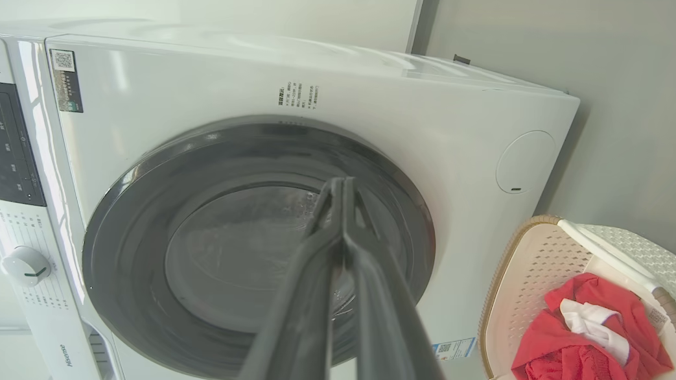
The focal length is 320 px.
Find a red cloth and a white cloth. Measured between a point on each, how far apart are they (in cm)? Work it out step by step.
Red cloth: at (560, 360), depth ≈ 40.0 cm
White cloth: at (586, 315), depth ≈ 41.2 cm
Gap in the image plane ≈ 6.8 cm
Depth gap = 41.2 - 40.0 = 1.2 cm
Total distance = sqrt(gap in the image plane^2 + depth gap^2) = sqrt(6.8^2 + 1.2^2) = 6.9 cm
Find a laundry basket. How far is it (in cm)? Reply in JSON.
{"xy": [560, 249], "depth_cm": 44.9}
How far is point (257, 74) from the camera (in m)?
0.366
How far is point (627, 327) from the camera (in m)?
0.387
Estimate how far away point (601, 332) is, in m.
0.387
